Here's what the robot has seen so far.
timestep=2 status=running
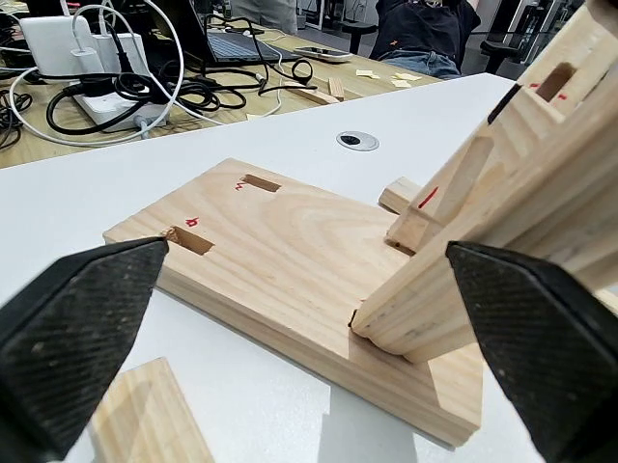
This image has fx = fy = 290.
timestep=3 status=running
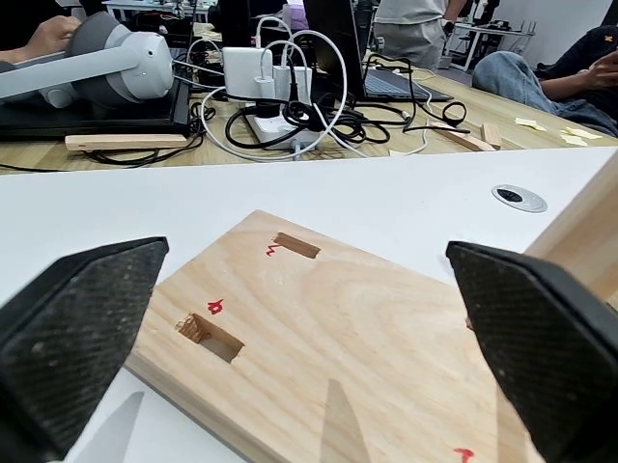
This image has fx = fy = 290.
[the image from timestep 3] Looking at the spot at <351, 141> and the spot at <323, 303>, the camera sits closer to the spot at <323, 303>.
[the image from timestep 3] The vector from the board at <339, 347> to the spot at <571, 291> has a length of 11 centimeters.
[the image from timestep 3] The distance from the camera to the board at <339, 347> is 15 centimeters.
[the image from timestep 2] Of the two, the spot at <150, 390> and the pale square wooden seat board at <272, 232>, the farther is the pale square wooden seat board at <272, 232>.
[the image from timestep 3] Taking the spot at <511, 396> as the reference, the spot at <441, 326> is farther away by 9 centimeters.
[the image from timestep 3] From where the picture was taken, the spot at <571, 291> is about 6 centimeters away.
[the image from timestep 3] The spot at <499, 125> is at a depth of 65 centimeters.
